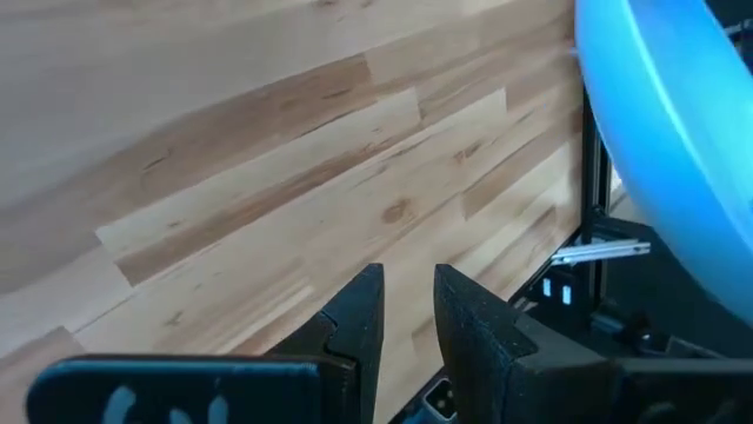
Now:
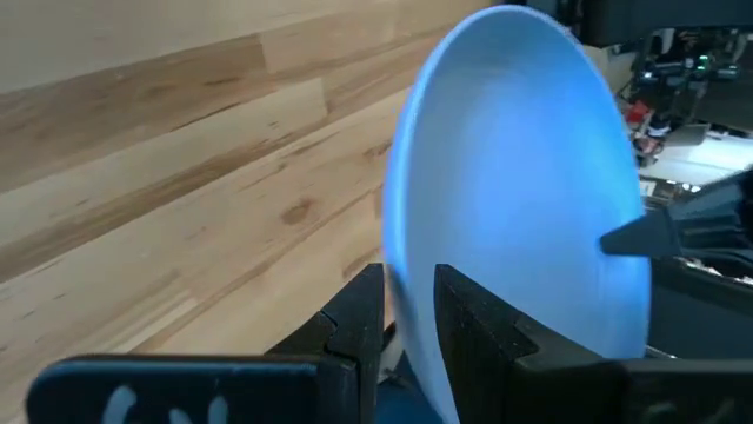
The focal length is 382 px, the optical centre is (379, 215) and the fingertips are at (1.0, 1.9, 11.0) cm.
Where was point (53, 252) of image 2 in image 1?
[216, 236]
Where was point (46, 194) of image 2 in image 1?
[212, 189]
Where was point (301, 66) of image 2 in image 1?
[399, 78]
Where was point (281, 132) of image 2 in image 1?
[383, 137]
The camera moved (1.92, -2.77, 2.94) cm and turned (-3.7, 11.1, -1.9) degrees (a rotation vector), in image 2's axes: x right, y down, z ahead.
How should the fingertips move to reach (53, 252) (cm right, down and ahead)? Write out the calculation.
In image 1: (216, 236)
Lens distortion: small
Without the rotation = (216, 236) rotated by (3.7, -11.1, 1.9) degrees = (119, 205)
Parallax in x = 119 − 53 = 66 px
Pixels from centre = 119 − 379 = -260 px
Depth = (focal length × move right − pixels from centre × move ahead) / parallax = (382 × 1.92 − (-260) × 2.94) / 66 = (733.44 − (-764.4)) / 66 = 1497.84 / 66 = 22.7 cm
Right of the camera ≈ -19.6 cm
Down from the camera ≈ 2.2 cm
From the fingertips = (right, down, depth) − fingertips = (-19.6, 2.2, 22.7) − (1.0, 1.9, 11.0) = (-20.6, 0.3, 11.7) cm
If I closed now, would that point be between the fingertips? no
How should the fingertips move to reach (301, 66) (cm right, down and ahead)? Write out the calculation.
In image 1: (399, 78)
Lens distortion: small
Without the rotation = (399, 78) rotated by (3.7, -11.1, 1.9) degrees = (329, 48)
Parallax in x = 329 − 301 = 28 px
Pixels from centre = 329 − 379 = -50 px
Depth = (focal length × move right − pixels from centre × move ahead) / parallax = (382 × 1.92 − (-50) × 2.94) / 28 = (733.44 − (-147)) / 28 = 880.44 / 28 = 31.4 cm
Right of the camera = (x − centre x) × depth / focal length = (301 − 379) × 31.4 / 382 = -6.4 cm
Down from the camera = (y − centre y) × depth / focal length = (66 − 215) × 31.4 / 382 = -12.2 cm
From the fingertips = (right, down, depth) − fingertips = (-6.4, -12.2, 31.4) − (1.0, 1.9, 11.0) = (-7.4, -14.1, 20.4) cm
If I closed now, would that point be between the fingertips? no
